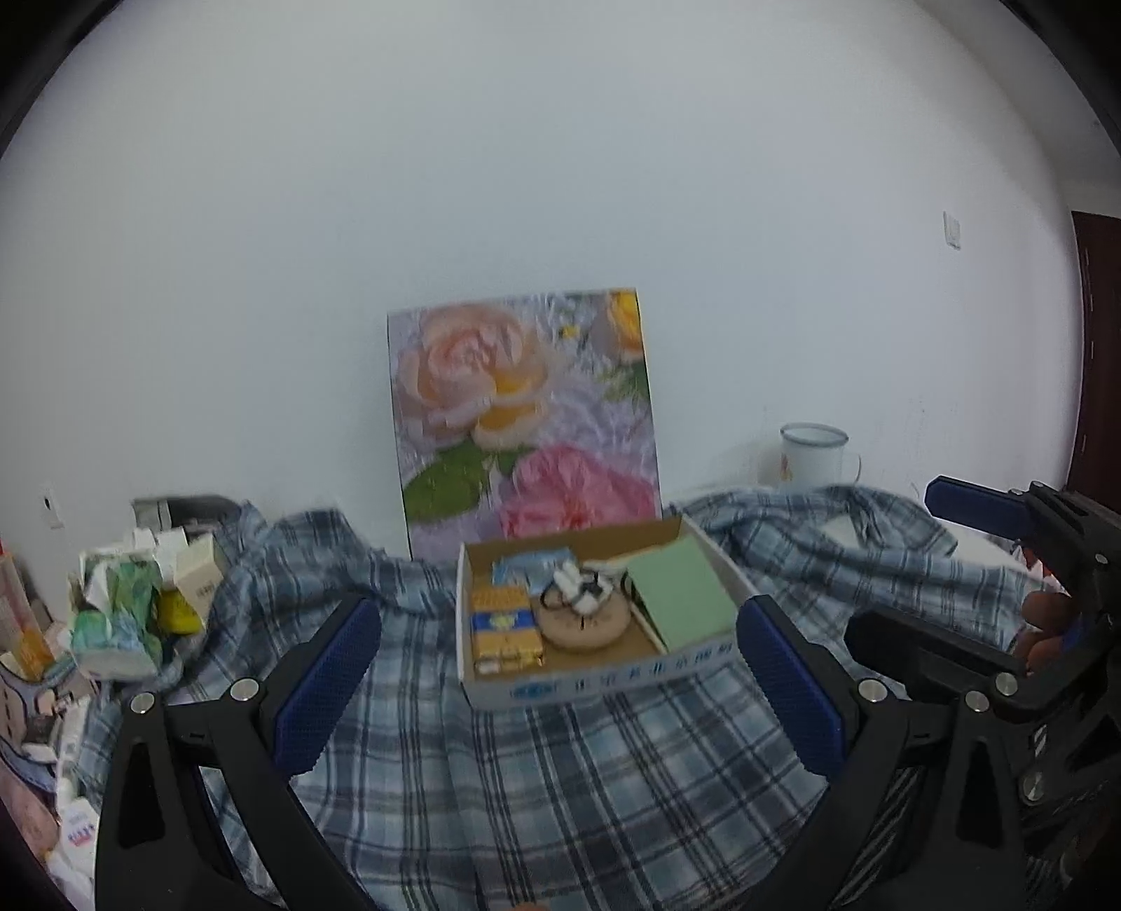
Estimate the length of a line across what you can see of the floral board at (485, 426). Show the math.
Actual size ≈ 29.6 cm
Edge pixels: (396, 437), (650, 407)
Apparent size = √((650 − 396)² + (437 − 407)²) = 256 px
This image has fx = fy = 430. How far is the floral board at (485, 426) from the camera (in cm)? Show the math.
Distance from the camera = focal length × actual size / apparent size = 430 × 29.6 / 256 = 49.7 cm
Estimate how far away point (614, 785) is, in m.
0.21
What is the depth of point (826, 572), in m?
0.35
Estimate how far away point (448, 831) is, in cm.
17.7
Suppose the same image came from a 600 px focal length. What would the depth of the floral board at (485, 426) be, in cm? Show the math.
Distance from the camera = focal length × actual size / apparent size = 600 × 29.6 / 256 = 69.4 cm
